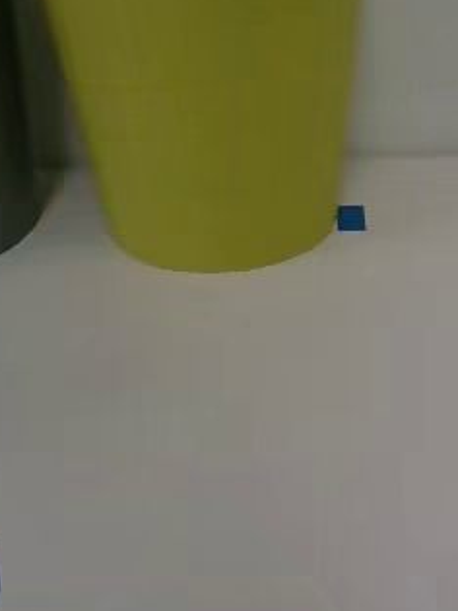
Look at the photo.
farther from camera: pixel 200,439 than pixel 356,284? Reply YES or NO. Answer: NO
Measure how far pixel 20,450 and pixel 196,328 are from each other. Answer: 117 mm
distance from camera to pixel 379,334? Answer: 400 mm
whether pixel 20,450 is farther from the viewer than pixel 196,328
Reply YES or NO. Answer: NO
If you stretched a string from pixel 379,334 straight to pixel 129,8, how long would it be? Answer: 207 mm
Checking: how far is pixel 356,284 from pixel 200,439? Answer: 148 mm
